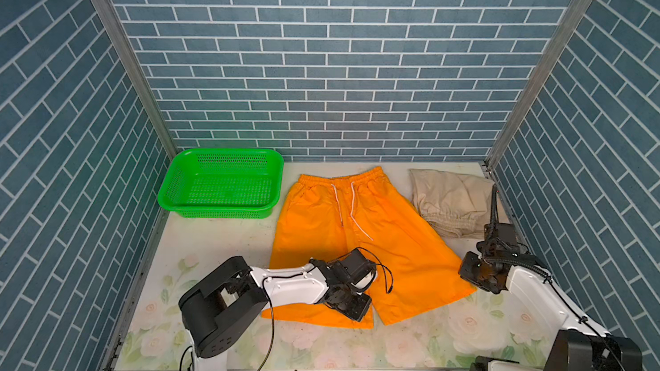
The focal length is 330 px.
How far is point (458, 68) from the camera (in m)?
0.997
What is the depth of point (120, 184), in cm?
93.2
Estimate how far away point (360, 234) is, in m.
1.020
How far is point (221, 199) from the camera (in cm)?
113.2
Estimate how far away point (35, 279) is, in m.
0.645
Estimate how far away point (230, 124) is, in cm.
115.9
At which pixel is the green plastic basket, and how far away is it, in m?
(205, 183), 1.182 m
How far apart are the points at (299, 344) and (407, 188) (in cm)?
63.4
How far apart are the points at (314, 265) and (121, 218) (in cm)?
62.3
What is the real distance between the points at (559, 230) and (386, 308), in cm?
53.7
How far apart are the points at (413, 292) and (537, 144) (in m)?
0.605
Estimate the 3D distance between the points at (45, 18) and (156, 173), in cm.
54.6
